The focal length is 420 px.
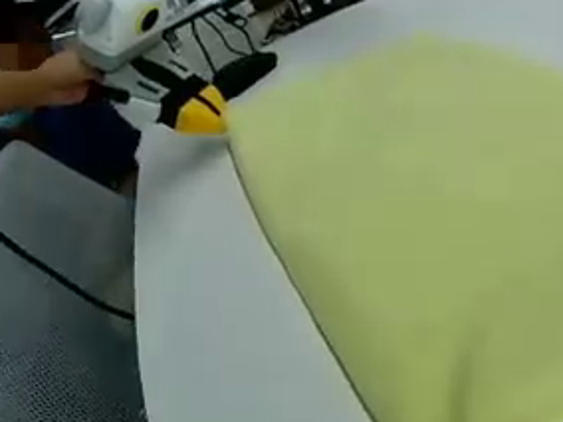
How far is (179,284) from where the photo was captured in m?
0.257

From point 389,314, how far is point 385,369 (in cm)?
2.4

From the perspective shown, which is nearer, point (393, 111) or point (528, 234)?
point (528, 234)

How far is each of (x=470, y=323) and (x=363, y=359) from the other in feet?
0.139

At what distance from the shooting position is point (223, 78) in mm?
529

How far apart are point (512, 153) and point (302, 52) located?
38.8 cm

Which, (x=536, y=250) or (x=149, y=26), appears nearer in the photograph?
(x=536, y=250)

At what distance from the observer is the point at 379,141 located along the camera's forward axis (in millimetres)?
250

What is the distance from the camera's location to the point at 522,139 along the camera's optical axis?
0.191 m

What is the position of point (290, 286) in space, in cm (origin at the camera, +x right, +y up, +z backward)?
(0.4, -3.6, -20.2)

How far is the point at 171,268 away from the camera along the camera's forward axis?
0.277m

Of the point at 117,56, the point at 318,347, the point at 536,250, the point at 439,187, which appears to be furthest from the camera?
the point at 117,56

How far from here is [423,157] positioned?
8.53 inches

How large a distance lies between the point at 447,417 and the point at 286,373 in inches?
2.90

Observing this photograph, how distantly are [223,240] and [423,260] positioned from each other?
0.139 meters

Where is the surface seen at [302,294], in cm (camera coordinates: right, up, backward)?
(0.9, -3.8, -19.3)

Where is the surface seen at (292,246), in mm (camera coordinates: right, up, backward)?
(6, -19, -221)

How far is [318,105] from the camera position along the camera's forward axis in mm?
350

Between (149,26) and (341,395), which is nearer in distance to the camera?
(341,395)

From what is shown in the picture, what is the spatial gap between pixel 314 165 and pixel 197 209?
100 millimetres

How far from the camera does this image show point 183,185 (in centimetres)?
37.1

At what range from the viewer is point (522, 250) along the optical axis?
0.464ft

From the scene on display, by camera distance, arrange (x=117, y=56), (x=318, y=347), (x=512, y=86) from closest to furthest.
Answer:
(x=318, y=347)
(x=512, y=86)
(x=117, y=56)
